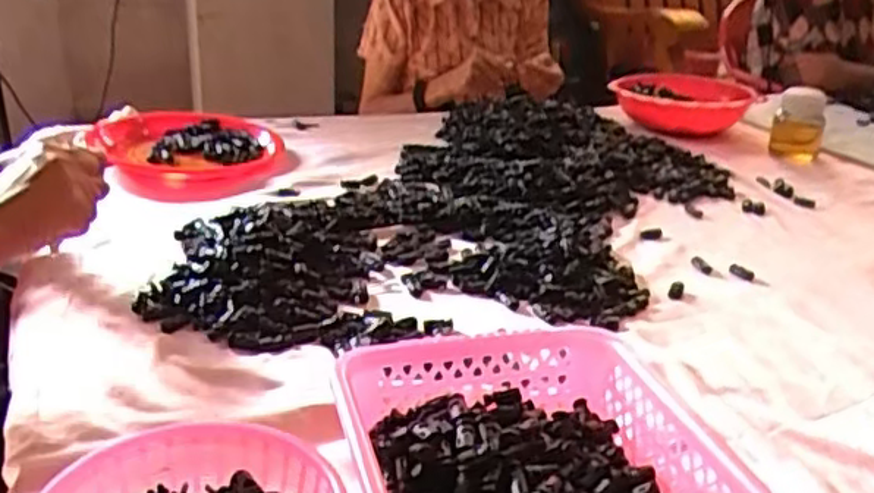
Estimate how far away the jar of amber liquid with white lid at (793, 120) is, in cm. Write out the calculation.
Opposite edges: (805, 87), (791, 161)
Physical size: about 11.9 cm
Size in pixels = sqrt((805 - 791)^2 + (161 - 87)^2) = 75 px
Focal length: about 830 px
Depth = focal length * physical size / size in pixels = 830 * 11.9 / 75 = 131.7 cm
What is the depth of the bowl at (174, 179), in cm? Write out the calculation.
Opposite edges: (87, 143), (285, 145)
Physical size: about 26.6 cm
Size in pixels = sqrt((285 - 87)^2 + (145 - 143)^2) = 198 px
Depth = focal length * physical size / size in pixels = 830 * 26.6 / 198 = 111.5 cm
